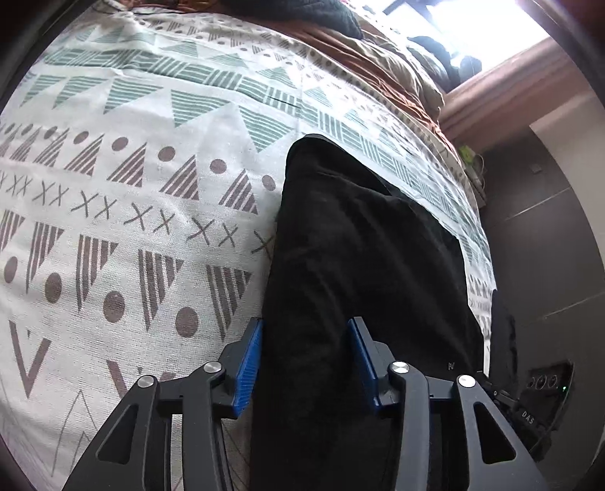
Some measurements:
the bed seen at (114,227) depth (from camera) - 105 millimetres
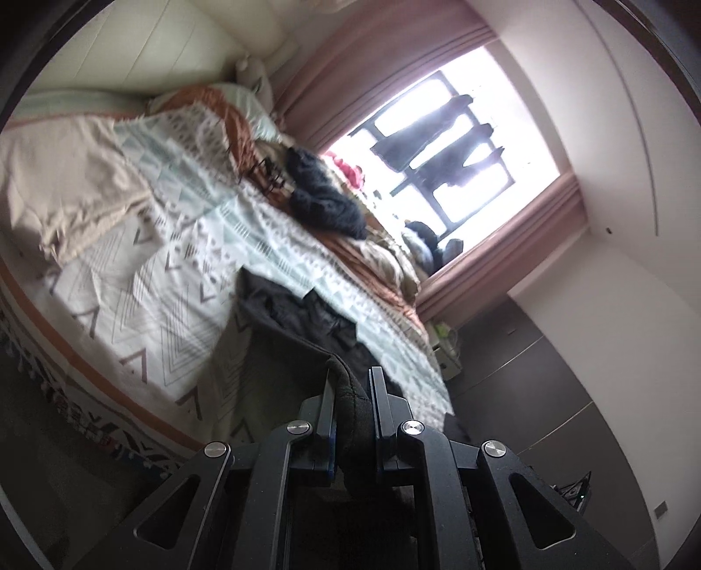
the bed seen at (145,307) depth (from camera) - 278 millimetres
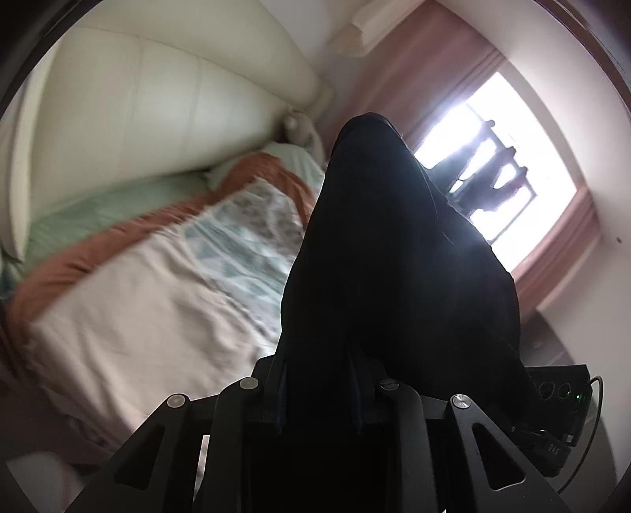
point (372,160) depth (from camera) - 125 millimetres
